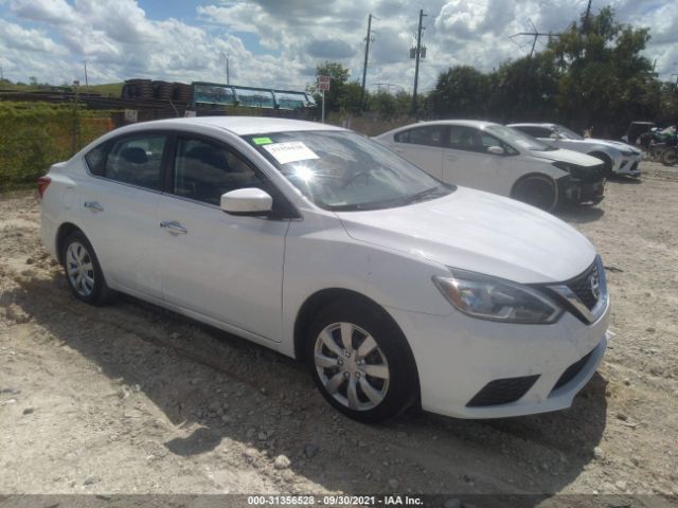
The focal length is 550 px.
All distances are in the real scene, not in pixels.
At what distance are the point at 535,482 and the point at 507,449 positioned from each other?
253mm

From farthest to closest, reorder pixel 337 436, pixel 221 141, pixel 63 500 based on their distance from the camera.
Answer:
pixel 221 141 → pixel 337 436 → pixel 63 500

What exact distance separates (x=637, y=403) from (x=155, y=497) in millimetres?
2837

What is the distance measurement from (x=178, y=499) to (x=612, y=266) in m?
5.48

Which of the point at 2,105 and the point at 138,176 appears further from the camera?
the point at 2,105

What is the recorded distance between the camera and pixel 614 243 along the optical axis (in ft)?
24.3

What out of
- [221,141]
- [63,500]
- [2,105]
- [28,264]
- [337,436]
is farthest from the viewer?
[2,105]

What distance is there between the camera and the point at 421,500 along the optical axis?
8.39 ft

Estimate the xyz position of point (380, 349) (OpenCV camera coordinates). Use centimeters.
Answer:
(22, 49, 283)

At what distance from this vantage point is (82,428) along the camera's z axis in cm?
308

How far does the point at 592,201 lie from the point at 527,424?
7.62 meters

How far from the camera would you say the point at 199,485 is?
2.61 m

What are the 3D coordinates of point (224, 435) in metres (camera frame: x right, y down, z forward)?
(-0.63, 1.00, 3.01)

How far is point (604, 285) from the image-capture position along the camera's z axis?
3320 millimetres

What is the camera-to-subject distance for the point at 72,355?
3.95 m

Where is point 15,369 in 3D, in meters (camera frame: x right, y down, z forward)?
(-2.21, 0.79, 3.75)

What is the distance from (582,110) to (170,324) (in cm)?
3720

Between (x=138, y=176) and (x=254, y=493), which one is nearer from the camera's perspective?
(x=254, y=493)

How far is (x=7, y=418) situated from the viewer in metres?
3.18

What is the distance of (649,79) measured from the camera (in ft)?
119

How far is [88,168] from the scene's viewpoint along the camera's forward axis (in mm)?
4613

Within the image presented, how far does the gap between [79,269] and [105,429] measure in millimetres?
2042

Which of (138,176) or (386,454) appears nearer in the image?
(386,454)
